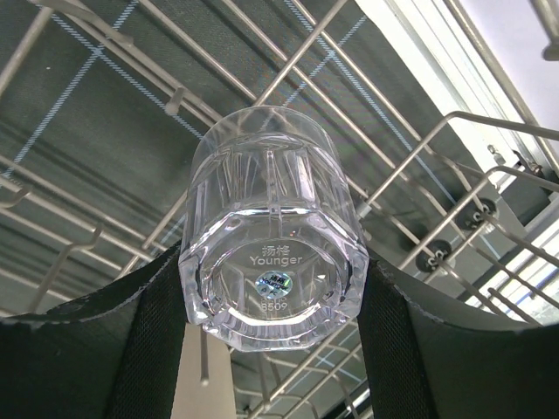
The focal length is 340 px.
The actual distance between the spot at pixel (296, 81) and the spot at pixel (267, 140) is close to 113 millimetres.
Between the spot at pixel (545, 315) and the spot at pixel (296, 81), the one closer to the camera is the spot at pixel (296, 81).
Looking at the spot at pixel (20, 305) and the spot at pixel (267, 140), the camera sits closer to the spot at pixel (267, 140).
The spot at pixel (216, 284) lies at roughly 120 millimetres from the camera.
The depth of the spot at pixel (289, 51) is 228 millimetres.
Seen from the camera, the spot at pixel (222, 101) lies at a depth of 232 millimetres.
The vector from the spot at pixel (20, 305) to the spot at pixel (545, 315) has a length of 550 millimetres.
